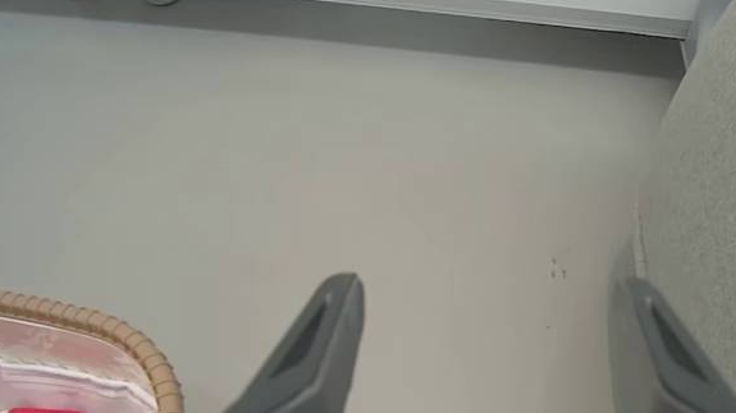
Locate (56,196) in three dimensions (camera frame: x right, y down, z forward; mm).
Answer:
(-256, -7, 567)

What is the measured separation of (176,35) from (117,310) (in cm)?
33.1

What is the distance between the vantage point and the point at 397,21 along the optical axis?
70.4cm

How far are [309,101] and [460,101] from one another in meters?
0.146

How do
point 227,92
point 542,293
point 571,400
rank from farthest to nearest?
point 227,92 > point 542,293 > point 571,400

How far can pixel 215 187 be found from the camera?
0.564 metres

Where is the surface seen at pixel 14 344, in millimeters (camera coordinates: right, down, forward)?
(-179, 72, 345)

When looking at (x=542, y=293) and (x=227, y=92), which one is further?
(x=227, y=92)

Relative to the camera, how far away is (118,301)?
0.498 m

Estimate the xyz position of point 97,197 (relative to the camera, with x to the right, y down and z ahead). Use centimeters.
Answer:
(-22.3, -0.6, 56.4)

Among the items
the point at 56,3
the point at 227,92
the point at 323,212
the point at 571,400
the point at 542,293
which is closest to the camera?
the point at 571,400

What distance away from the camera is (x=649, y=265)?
1.072 ft

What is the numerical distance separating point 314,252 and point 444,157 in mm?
150

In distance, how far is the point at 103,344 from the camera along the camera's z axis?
31.6 centimetres

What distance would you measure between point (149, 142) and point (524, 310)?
1.206ft

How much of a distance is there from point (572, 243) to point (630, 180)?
0.093m

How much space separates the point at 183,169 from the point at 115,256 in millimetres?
97

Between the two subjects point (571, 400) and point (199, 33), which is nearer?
point (571, 400)

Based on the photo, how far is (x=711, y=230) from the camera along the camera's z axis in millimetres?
251

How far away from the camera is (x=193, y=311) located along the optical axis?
1.600 feet

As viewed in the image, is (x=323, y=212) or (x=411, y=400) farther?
(x=323, y=212)

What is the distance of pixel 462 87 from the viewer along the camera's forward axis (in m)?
0.630

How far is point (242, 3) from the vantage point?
735mm
